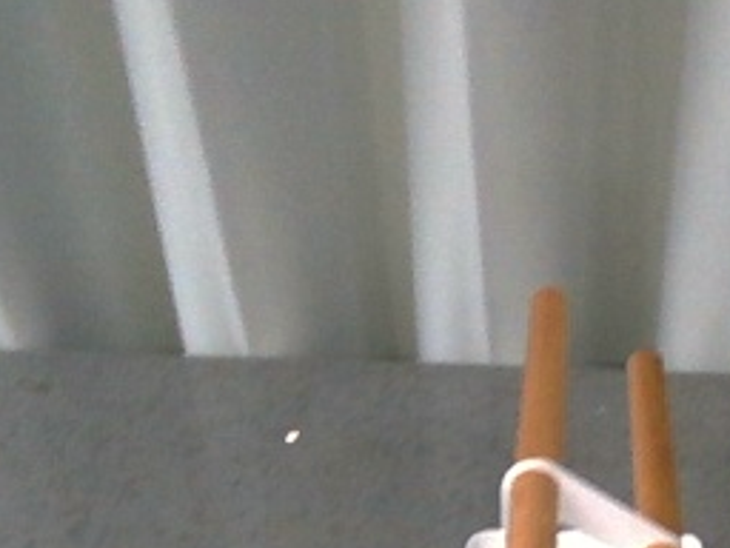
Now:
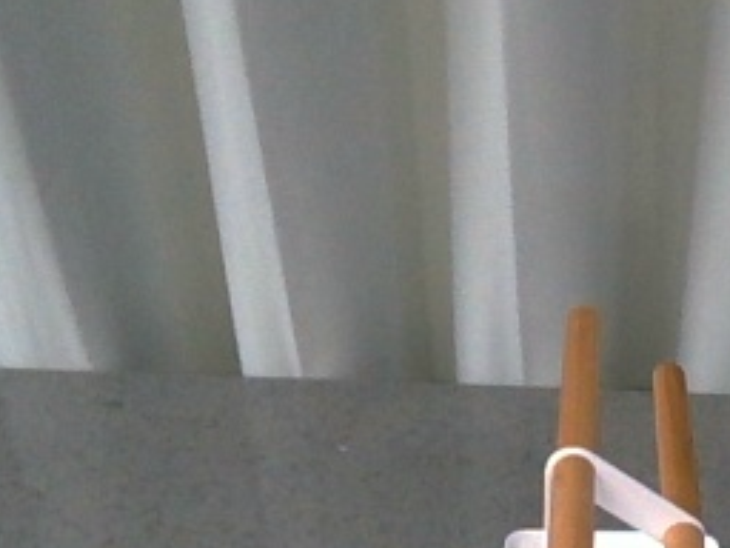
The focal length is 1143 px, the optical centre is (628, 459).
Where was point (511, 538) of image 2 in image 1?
[474, 539]
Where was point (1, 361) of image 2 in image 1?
out of view
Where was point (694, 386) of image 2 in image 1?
[674, 367]
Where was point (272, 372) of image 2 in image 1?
[216, 350]
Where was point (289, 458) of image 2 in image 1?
[233, 448]
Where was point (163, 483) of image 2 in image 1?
[93, 478]
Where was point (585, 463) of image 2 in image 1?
[548, 479]
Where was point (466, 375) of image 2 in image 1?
[427, 352]
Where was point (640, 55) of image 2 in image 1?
[613, 3]
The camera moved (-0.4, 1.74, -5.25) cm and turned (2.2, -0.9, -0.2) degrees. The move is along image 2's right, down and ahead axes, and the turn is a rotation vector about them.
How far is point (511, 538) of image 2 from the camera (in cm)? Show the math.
Match in image 1: (474, 539)
Lens distortion: small
With the camera's turn undone = (474, 539) rotated by (-2.2, 0.9, 0.2) degrees = (491, 583)
Shift in y = 583 - 538 = 45 px
Pixels from centre = 583 - 459 = 124 px
Depth = (focal length * move down - pixels from centre * move ahead) / shift = (1143 * 1.74 - 124 * (-5.25)) / 45 = (1988.82 - (-651)) / 45 = 2639.82 / 45 = 58.7 cm
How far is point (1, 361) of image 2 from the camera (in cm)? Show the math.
Match in image 1: out of view, so can't triangulate
Depth: about 74.7 cm
